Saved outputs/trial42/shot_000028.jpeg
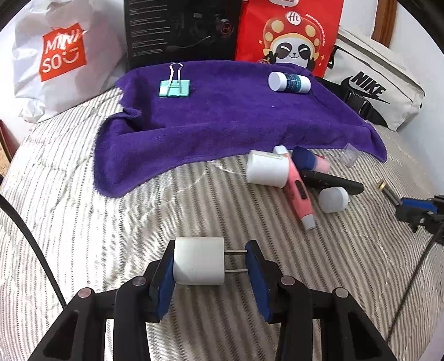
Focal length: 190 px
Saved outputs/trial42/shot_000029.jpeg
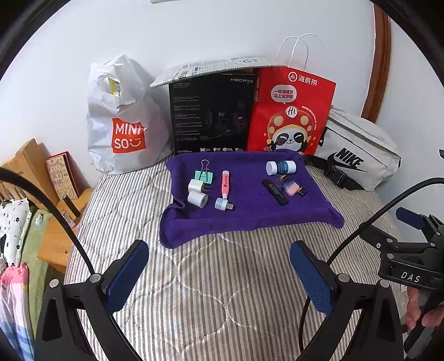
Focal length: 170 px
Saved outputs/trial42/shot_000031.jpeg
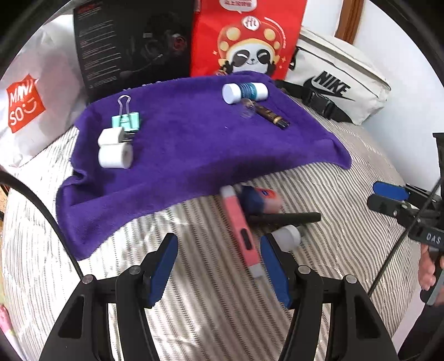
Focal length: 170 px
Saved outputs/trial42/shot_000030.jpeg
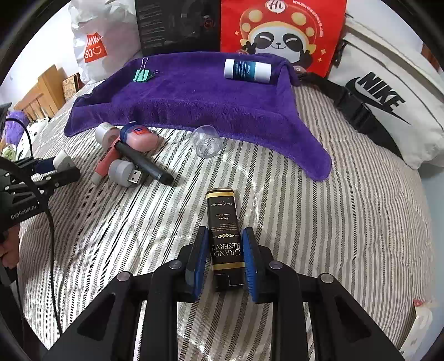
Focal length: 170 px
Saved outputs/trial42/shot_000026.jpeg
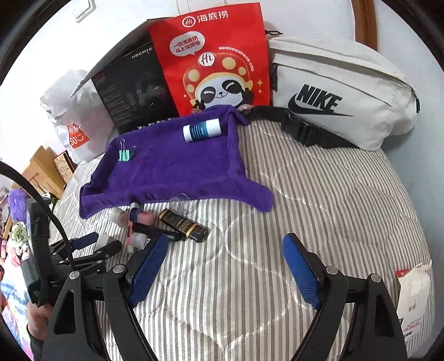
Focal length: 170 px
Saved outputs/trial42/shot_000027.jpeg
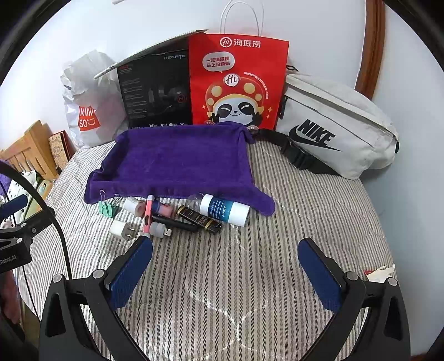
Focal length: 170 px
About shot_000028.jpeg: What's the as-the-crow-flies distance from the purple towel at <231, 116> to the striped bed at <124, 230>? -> 0.173 m.
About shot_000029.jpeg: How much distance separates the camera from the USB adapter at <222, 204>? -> 0.330 m.
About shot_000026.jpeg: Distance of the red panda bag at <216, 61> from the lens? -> 0.281 m.
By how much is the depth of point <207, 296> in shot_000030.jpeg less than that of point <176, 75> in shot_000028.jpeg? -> 0.156 m.
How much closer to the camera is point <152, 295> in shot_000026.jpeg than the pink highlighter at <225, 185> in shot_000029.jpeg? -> 0.201 m.
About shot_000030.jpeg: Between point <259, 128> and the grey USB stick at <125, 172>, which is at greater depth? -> Point <259, 128>.
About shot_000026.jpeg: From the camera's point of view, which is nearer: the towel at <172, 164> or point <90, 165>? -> The towel at <172, 164>.
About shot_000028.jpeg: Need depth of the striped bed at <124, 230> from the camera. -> 0.126 m.
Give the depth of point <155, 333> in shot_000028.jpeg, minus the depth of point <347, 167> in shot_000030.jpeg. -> -0.080 m.
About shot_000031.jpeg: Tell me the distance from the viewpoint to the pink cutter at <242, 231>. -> 0.140 m.
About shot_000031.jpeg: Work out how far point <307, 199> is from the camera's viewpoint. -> 0.182 m.
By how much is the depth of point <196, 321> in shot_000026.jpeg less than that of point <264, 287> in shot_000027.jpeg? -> 0.057 m.
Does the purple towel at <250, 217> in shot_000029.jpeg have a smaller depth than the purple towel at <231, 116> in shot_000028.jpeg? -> No.
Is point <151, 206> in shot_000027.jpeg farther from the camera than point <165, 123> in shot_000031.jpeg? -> Yes.
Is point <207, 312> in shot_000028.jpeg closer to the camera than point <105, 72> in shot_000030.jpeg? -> Yes.
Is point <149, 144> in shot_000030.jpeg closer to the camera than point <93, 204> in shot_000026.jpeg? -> Yes.
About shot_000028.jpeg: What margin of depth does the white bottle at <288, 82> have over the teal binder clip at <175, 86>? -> 0.038 m.
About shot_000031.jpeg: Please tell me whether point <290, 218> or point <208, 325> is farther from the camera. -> Point <290, 218>.
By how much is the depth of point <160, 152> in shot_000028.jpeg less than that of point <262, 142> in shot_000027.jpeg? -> 0.288 m.
